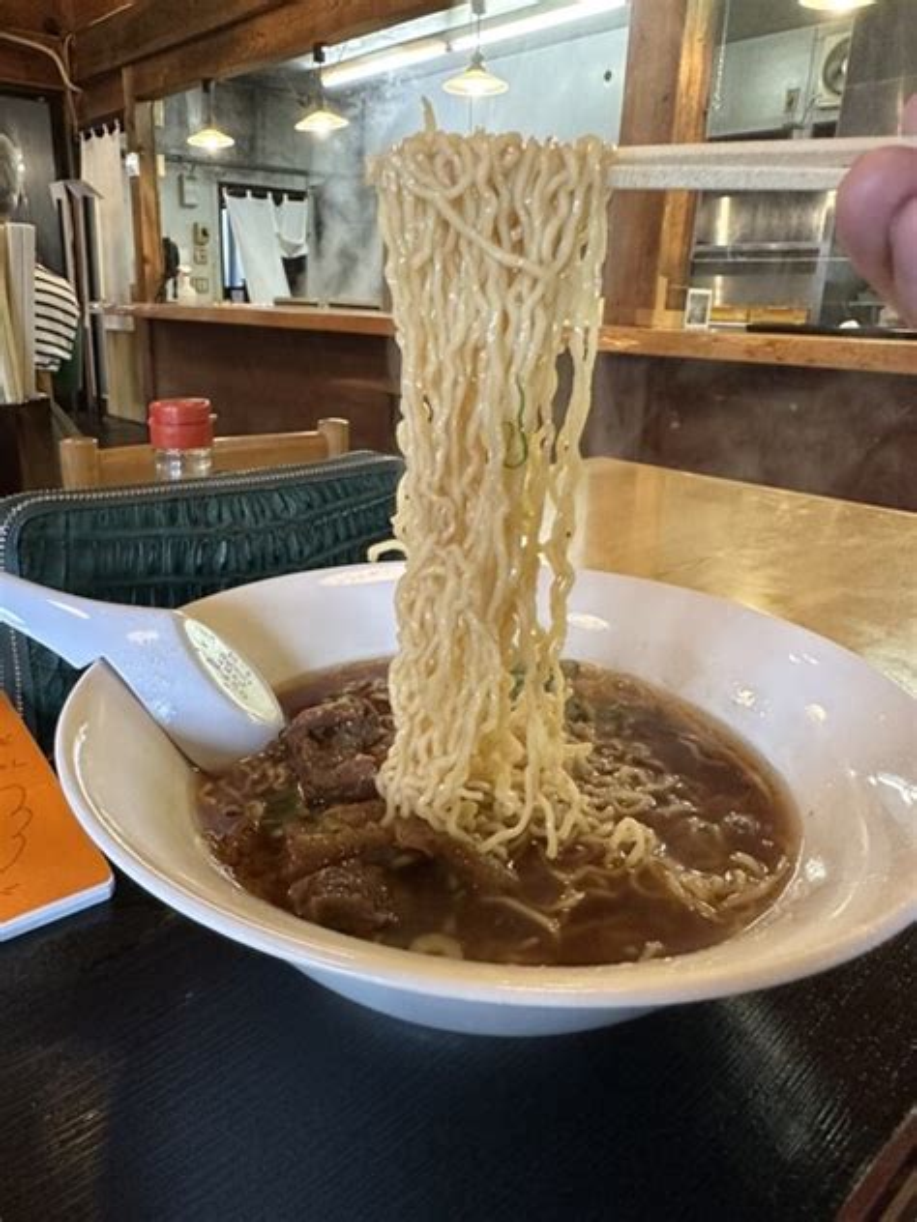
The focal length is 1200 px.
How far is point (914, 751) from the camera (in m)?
0.893
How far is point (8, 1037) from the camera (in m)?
0.792
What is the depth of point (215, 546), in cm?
114.9
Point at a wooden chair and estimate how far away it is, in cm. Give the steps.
Location: (225, 453)
Edges: (62, 465), (349, 441)
Apparent size = sqrt((349 - 62)**2 + (465 - 441)**2) = 288 px
Physical size ~ 37.8 cm
Depth = focal length * physical size / apparent size = 1200 * 37.8 / 288 = 157.5 cm
